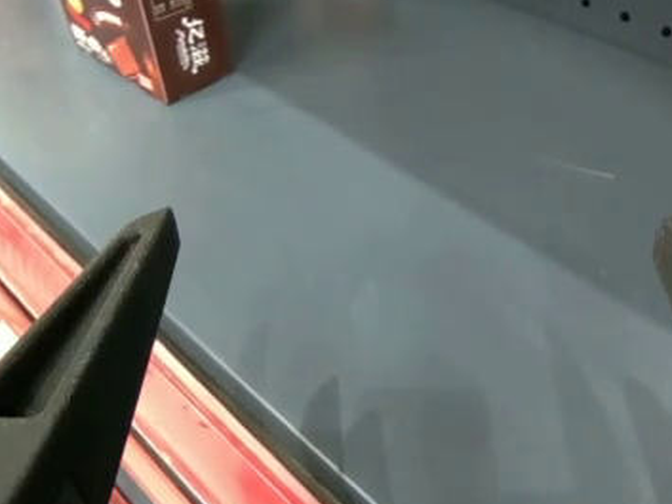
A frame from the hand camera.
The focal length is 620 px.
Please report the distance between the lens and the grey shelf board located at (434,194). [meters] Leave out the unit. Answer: 0.291
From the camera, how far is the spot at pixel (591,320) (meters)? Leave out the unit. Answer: 0.241
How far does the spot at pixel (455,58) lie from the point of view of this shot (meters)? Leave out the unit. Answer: 0.368
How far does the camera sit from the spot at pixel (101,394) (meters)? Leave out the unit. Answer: 0.091
